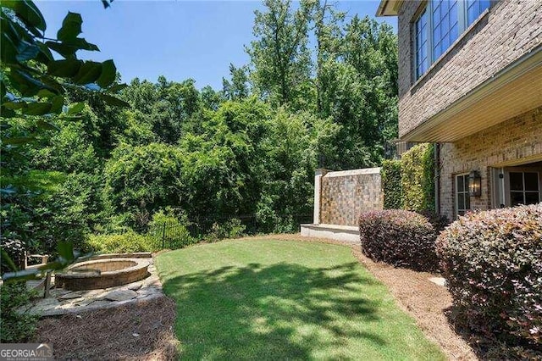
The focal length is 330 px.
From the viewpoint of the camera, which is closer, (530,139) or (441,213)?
(530,139)

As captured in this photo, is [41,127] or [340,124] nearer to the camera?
[41,127]

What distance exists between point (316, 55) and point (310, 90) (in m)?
2.58

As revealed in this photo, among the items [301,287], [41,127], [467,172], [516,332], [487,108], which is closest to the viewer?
[41,127]

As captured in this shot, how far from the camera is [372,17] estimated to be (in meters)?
23.1

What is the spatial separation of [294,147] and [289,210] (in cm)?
347

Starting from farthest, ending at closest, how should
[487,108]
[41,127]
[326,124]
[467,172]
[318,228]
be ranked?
[326,124]
[318,228]
[467,172]
[487,108]
[41,127]

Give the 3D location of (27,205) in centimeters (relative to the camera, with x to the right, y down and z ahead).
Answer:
(-240, 25, 323)

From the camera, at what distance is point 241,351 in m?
3.78

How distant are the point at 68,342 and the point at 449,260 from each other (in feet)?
16.3

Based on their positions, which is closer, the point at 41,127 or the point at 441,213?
the point at 41,127

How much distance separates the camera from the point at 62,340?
4.26 meters

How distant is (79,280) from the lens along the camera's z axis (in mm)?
7000

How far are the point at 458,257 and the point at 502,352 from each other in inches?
40.8

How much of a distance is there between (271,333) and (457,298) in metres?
2.36

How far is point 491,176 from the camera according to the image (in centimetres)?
619

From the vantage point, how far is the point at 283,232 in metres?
15.8

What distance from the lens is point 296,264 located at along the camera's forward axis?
25.6 feet

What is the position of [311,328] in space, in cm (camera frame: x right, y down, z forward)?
(53, 194, 429)

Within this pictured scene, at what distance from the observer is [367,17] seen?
75.6 ft

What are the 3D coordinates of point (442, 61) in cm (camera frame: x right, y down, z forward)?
(354, -246, 676)

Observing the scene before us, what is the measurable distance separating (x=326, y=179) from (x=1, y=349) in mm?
12619

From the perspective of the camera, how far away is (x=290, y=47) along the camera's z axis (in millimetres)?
24266
